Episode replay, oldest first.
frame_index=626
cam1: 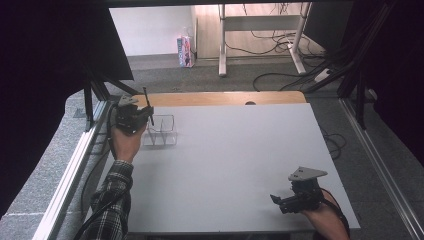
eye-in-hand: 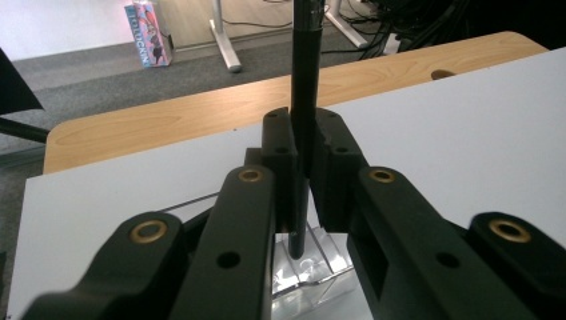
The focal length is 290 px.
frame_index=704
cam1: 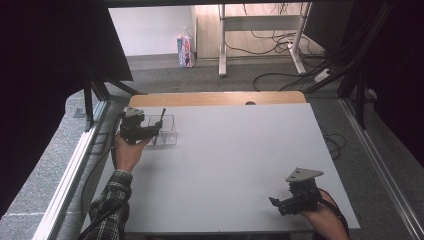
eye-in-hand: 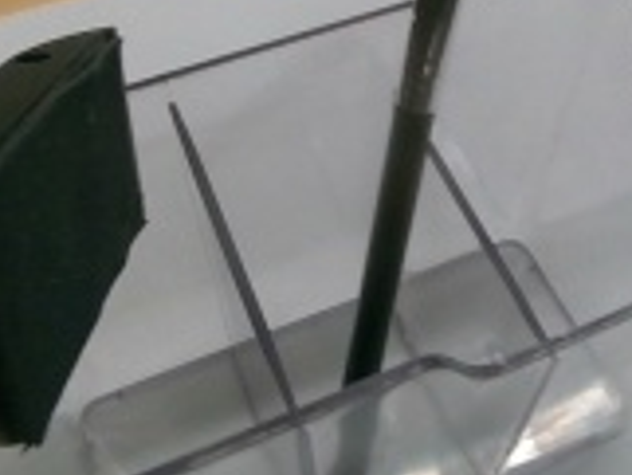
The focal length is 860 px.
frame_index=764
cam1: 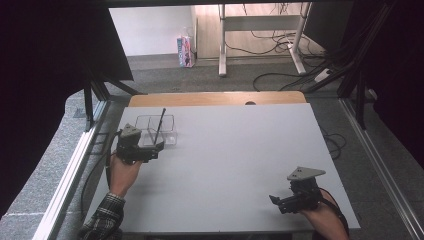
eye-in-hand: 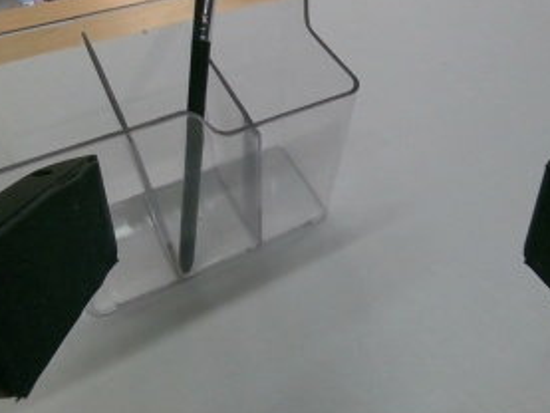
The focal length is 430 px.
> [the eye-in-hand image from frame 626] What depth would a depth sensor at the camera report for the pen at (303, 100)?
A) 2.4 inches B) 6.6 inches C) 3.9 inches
C)
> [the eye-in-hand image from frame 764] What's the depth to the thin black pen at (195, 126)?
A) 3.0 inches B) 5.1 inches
B)
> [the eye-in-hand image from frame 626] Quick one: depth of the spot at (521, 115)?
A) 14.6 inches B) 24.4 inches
A)
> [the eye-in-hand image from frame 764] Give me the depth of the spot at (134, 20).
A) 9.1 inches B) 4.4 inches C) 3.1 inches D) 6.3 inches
D)
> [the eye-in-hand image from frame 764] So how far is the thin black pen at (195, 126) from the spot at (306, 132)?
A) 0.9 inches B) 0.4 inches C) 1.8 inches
C)
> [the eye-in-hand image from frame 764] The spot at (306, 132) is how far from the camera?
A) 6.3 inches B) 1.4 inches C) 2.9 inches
A)
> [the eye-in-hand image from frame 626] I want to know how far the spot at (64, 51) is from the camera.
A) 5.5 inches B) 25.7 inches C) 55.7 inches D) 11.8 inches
C)
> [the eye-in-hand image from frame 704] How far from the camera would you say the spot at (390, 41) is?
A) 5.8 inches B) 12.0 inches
A)
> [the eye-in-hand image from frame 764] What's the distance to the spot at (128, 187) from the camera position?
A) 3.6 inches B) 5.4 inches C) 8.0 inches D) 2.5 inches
B)
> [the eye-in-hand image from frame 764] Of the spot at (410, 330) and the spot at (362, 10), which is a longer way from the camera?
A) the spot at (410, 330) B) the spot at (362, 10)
B)
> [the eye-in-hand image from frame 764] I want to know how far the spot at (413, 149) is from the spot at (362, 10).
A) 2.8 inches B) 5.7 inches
B)
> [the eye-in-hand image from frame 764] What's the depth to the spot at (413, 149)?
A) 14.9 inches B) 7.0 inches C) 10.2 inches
C)
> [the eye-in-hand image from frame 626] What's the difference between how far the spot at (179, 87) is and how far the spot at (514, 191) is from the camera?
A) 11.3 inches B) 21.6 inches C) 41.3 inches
C)
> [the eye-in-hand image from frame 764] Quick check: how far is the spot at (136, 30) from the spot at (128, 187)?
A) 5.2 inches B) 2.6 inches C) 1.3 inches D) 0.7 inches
B)
